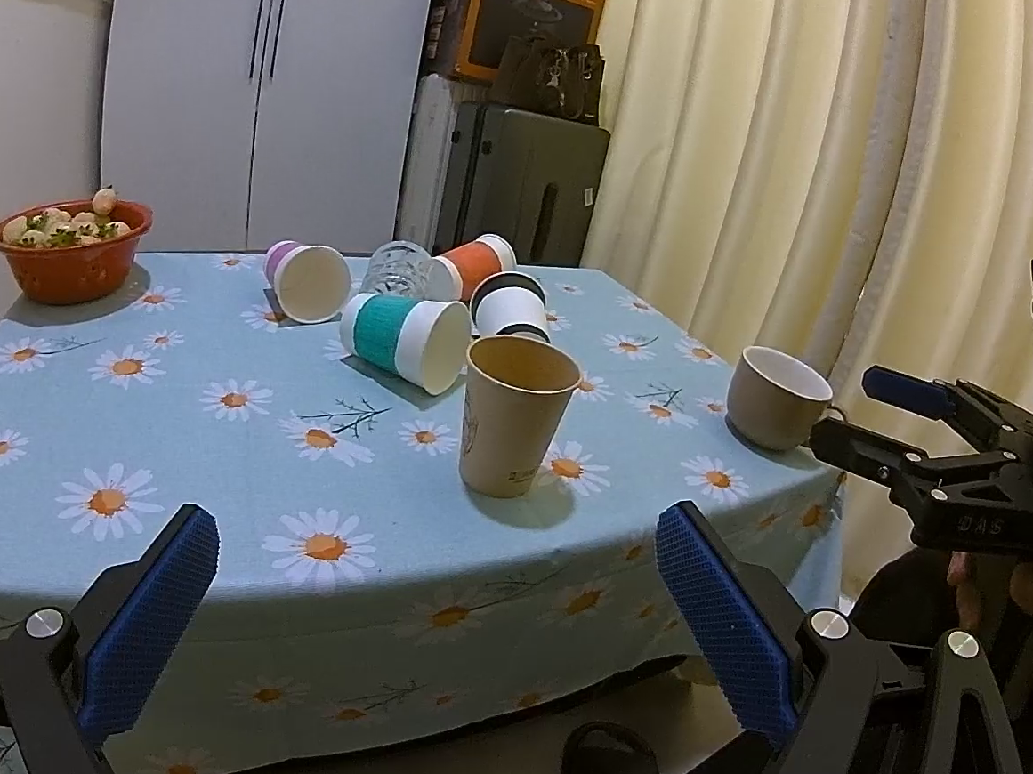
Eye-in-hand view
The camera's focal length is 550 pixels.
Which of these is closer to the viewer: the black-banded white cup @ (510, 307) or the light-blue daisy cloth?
the light-blue daisy cloth

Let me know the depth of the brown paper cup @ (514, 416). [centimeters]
30.9 cm

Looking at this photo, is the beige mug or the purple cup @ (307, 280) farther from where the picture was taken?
the purple cup

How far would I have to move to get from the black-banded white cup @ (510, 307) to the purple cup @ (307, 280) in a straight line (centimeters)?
18.9 cm

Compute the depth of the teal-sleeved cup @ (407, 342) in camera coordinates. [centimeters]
41.5 cm

